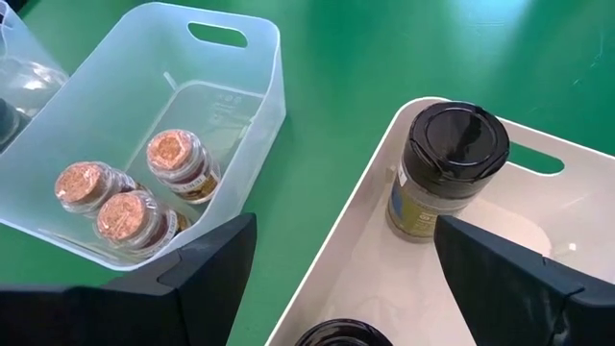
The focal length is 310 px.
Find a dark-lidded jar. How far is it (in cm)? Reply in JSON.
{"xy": [457, 143], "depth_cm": 14.2}
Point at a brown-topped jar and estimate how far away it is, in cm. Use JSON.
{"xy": [184, 168], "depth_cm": 21.2}
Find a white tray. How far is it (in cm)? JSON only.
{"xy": [375, 283], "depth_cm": 21.9}
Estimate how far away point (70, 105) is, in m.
0.226
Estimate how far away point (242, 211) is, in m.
0.254
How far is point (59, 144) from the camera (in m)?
0.224
